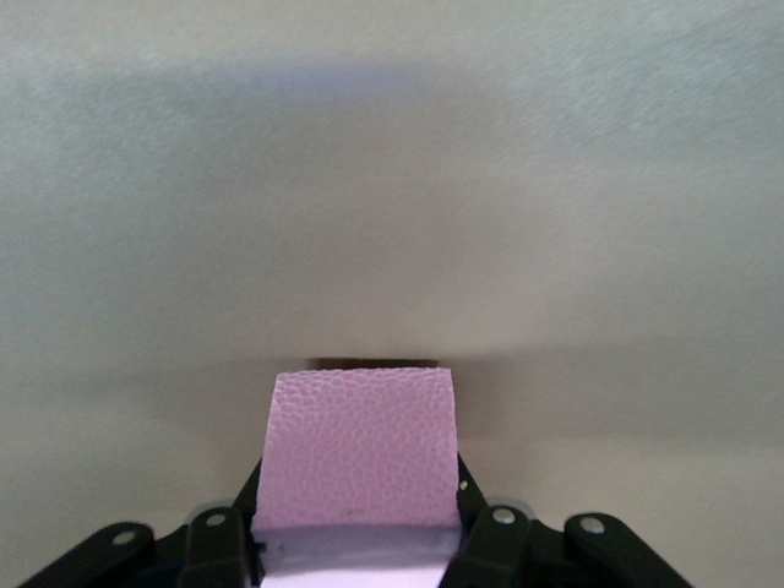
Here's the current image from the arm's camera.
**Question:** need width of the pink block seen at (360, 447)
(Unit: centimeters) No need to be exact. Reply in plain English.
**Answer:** The pink block seen at (360, 447) measures 5cm across.

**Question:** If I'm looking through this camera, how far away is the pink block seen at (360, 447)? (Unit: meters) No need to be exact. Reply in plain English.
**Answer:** The estimated depth of the pink block seen at (360, 447) from the camera is 0.14m.

